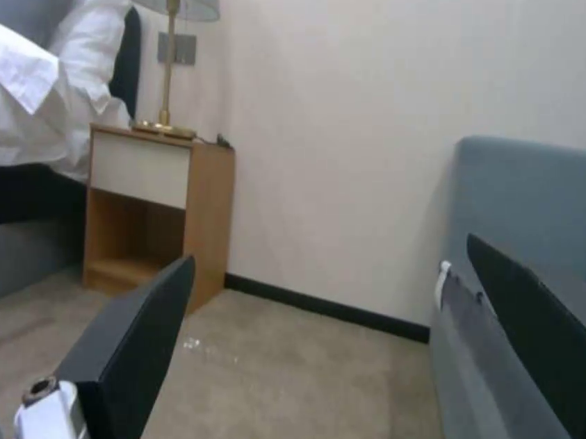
Operator: What's the z-distance of the spot at pixel [80, 164] from the camera, in millimeters? Leave out the unit.
Robot: 1154
Operator: How much farther than the spot at pixel [495, 176] is the spot at pixel [364, 264] from the camera, in millimeters? Leave out the unit.
Robot: 288
Operator: How far is the spot at pixel [381, 169] from me, looking through this camera, in millimeters? Leave out the unit.
Robot: 1259
Operator: The spot at pixel [503, 20] nearer to the lens than the spot at pixel [210, 409]?
Robot: No.
Operator: the depth at the spot at pixel [19, 184], in millimeters? Leave out the unit.
Robot: 1066
Operator: Determine the distance from the spot at pixel [503, 20] to the spot at pixel [364, 264]. I need it in millimeters. Leave out the unit.
Robot: 791
